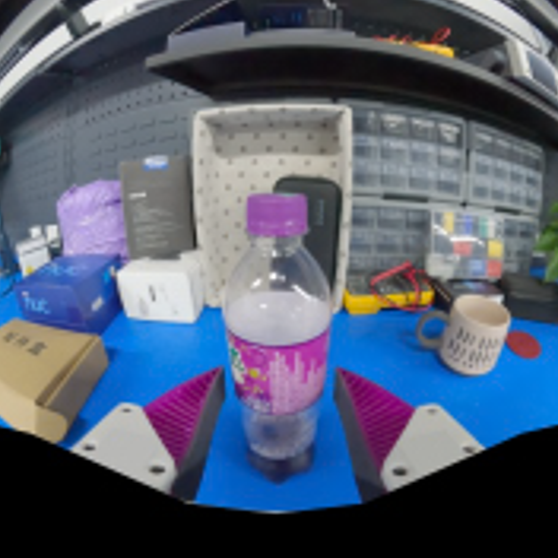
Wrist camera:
Prompt: Of pixel (182, 147) and the blue table located at (112, 385), which lies nearer to the camera?
Response: the blue table located at (112, 385)

Prompt: In this picture, how far from the camera is the printed cup located at (477, 331)?
Response: ~27.3 cm

Prompt: Depth estimate for pixel (58, 267), please.
Response: ~41.4 cm

